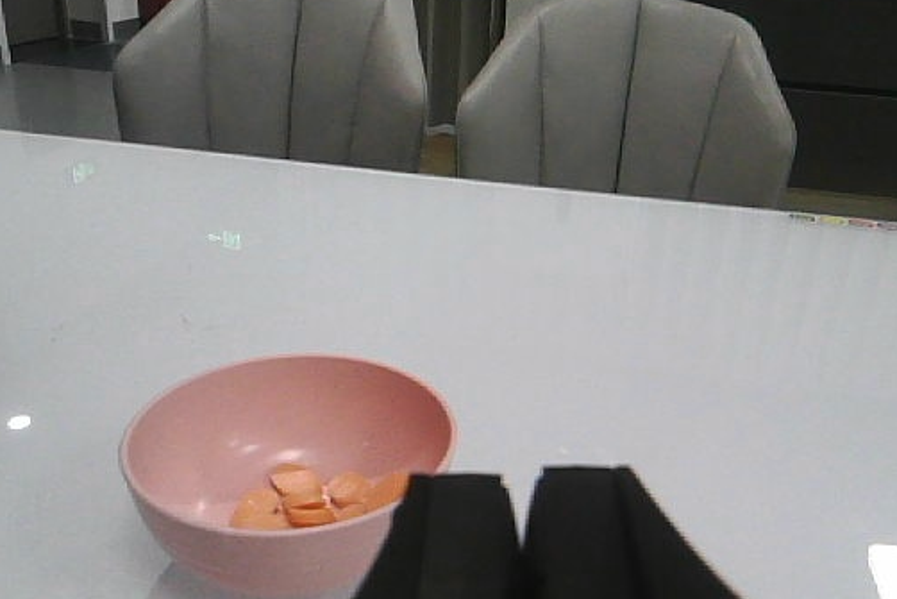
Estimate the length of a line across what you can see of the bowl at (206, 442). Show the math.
Real size ≈ 13.0 cm
Edge pixels: (144, 522), (453, 419)
Apparent size = sqrt((453 - 144)^2 + (522 - 419)^2) = 326 px
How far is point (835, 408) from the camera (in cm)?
54.0
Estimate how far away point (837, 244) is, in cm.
81.8
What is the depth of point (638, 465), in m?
0.47
